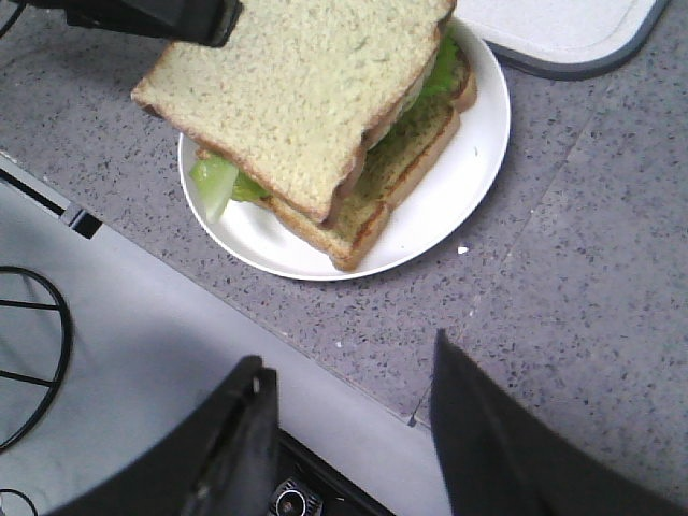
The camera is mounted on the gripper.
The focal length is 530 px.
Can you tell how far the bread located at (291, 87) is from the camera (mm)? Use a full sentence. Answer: In camera coordinates, the bread located at (291, 87) has a depth of 240 millimetres.
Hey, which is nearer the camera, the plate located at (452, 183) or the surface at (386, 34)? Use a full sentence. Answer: Out of the plate located at (452, 183) and the surface at (386, 34), closest to the camera is the surface at (386, 34).
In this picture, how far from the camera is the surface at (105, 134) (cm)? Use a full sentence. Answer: The distance between the lens and the surface at (105, 134) is 34.4 centimetres.
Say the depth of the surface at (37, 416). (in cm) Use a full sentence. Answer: In this image, the depth of the surface at (37, 416) is roughly 122.0 centimetres.
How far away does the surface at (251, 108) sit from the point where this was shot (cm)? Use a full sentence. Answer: Along the camera's viewing axis, the surface at (251, 108) is 24.1 centimetres out.
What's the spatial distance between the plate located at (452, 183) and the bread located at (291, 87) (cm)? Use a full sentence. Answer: The Euclidean distance from the plate located at (452, 183) to the bread located at (291, 87) measures 9.8 centimetres.
